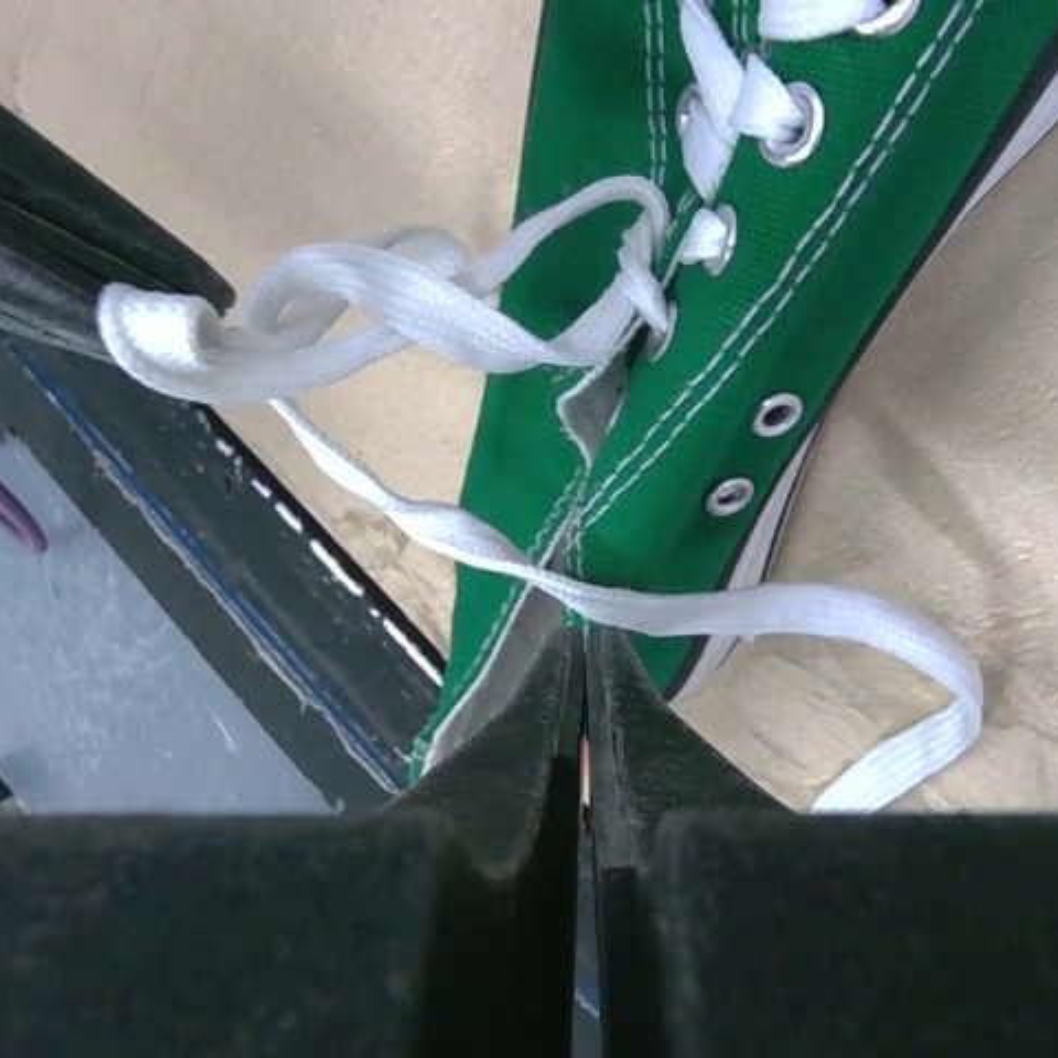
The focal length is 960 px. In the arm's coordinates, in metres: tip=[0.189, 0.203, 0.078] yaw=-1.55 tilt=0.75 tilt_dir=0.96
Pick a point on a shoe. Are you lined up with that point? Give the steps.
Shoe: at (774, 137)
Going straight down, the gripper lands at: (665, 583)
Gap right in the image ≈ 0.019 m
Gap up in the image ≈ 0.073 m
Image right, in the arm's axes = (cos(yaw), sin(yaw)) = (cos(-1.55), sin(-1.55)) = (0.021, -1.000)
Image up, in the arm's axes = (-sin(yaw), cos(yaw)) = (1.000, 0.021)
Move = gap right · image right + gap up · image up = 0.019 · (0.021, -1.000) + 0.073 · (1.000, 0.021) = (0.073, -0.017) m
New position = tip + move = (0.189, 0.203) + (0.073, -0.017) = (0.262, 0.186) m
Length of the move = √(0.073² + (-0.017)²) = 0.075 m
Lined up (within 0.02 m)? 0.075 ≥ 0.02, so no
